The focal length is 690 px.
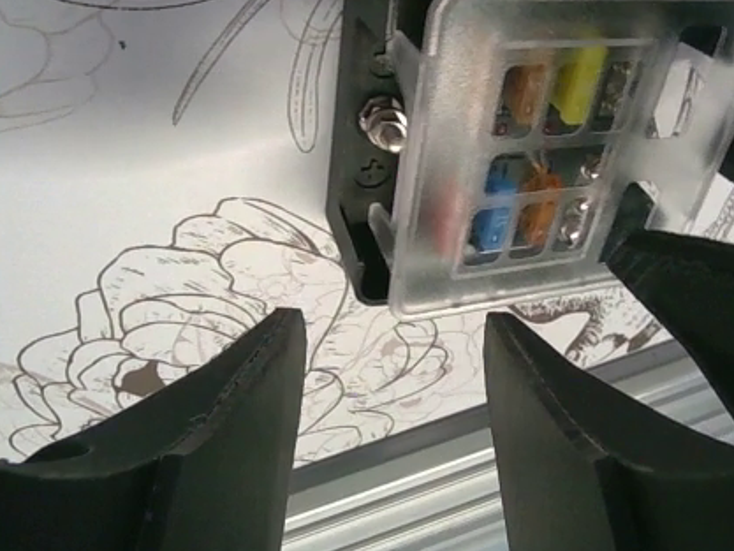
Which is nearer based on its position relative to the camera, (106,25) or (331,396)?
(106,25)

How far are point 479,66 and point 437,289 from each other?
59mm

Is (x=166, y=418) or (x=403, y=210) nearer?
(x=166, y=418)

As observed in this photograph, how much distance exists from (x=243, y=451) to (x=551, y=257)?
10.4 cm

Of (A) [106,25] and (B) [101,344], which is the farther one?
(B) [101,344]

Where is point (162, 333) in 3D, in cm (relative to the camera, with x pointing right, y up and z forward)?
(-6.0, -1.7, 20.7)

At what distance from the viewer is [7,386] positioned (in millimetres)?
204

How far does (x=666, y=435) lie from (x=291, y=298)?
146 mm

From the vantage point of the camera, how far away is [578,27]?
0.433ft

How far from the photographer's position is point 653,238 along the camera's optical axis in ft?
0.492

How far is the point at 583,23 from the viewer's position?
0.434ft

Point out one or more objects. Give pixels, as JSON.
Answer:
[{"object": "clear cover", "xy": [576, 132]}]

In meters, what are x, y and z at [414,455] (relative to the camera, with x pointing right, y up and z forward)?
(0.021, -0.077, 0.299)

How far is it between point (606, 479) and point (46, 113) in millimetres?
142

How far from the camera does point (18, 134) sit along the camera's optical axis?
0.514ft

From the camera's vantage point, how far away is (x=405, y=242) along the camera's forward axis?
157 mm

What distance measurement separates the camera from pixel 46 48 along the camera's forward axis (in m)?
0.146

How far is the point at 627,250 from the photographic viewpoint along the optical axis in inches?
6.05
